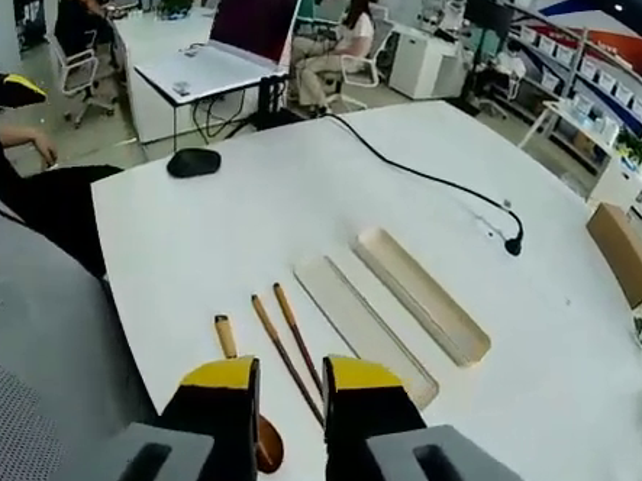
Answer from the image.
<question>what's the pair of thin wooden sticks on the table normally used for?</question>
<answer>picking up food</answer>
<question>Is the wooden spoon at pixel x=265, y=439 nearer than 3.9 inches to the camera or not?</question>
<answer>no</answer>
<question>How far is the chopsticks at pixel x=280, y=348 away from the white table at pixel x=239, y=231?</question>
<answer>7.4 inches</answer>
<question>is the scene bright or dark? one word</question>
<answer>Bright</answer>
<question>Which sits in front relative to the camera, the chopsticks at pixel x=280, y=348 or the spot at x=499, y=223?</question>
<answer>the chopsticks at pixel x=280, y=348</answer>
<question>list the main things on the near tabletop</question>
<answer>spoon, chopsticks, long case and lid, black mouse, black cable</answer>
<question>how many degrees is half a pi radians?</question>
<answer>Half a pi radians is 90 degrees.</answer>
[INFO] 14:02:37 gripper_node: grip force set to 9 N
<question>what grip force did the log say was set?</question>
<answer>9 N</answer>
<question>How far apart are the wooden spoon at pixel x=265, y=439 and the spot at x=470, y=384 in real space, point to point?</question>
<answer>9.8 inches</answer>
